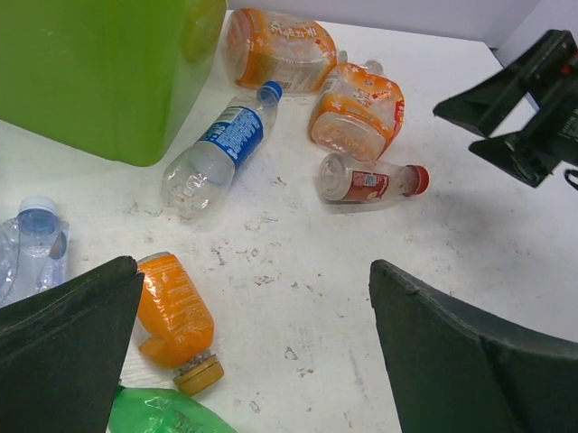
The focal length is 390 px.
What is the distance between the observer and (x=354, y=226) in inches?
19.23

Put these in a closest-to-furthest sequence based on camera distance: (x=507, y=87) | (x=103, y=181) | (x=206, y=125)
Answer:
(x=507, y=87), (x=103, y=181), (x=206, y=125)

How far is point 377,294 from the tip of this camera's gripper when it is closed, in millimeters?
47

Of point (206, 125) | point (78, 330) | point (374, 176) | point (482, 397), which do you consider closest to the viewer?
point (482, 397)

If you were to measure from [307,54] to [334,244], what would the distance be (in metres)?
0.269

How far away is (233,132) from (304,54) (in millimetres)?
189

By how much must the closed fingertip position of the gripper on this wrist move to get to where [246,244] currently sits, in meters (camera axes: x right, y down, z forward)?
(-0.033, 0.012, 0.277)

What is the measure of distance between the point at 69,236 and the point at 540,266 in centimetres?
59.3

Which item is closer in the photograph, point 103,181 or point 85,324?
point 85,324

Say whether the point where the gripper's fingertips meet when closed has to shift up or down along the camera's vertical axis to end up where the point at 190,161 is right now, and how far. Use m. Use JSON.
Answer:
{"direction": "up", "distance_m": 0.074}

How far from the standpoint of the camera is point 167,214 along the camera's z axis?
41.4cm

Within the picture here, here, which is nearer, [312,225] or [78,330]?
[78,330]

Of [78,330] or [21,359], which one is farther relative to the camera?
[78,330]

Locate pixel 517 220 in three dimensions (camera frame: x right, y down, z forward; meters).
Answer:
(0.337, 0.006, 0.595)

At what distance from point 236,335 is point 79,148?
0.264 m

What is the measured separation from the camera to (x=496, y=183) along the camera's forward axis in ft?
2.050

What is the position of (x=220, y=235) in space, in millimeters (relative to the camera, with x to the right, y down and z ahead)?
(-74, 21, 421)

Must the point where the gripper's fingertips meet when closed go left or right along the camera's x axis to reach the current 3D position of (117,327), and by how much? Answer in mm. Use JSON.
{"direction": "left", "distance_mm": 41}

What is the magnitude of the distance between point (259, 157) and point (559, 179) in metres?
0.532

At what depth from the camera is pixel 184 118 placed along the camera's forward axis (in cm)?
48.1

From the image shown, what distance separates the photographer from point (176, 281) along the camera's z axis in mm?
323

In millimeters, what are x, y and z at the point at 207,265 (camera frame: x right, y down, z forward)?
(-85, 51, 398)

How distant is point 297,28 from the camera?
55.7 centimetres

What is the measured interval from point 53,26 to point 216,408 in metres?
0.339

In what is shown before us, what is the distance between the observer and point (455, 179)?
59.9 centimetres

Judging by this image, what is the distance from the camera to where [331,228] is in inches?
18.70

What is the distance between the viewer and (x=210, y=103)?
0.520 m
